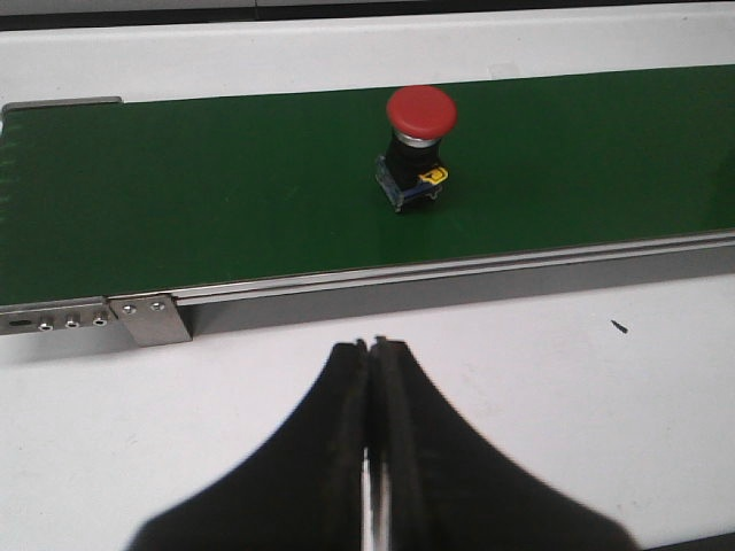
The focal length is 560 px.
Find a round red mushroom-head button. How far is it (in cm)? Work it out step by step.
Position in the image: (422, 111)
Endpoints: (387, 112), (456, 112)
Apparent size = 456 − 387 = 69 px
Physical size ≈ 3.8 cm
Depth = focal length × physical size / apparent size = 560 × 3.8 / 69 = 30.8 cm
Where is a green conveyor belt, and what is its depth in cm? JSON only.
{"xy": [129, 198], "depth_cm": 35.1}
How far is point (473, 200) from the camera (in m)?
0.37
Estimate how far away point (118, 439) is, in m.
0.34
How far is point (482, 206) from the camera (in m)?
0.36
